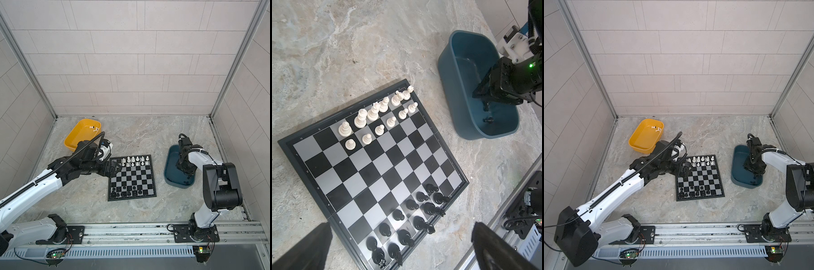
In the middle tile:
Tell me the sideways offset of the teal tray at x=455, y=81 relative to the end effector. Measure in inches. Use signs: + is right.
+4.8
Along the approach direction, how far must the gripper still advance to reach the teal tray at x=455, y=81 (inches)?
11.6
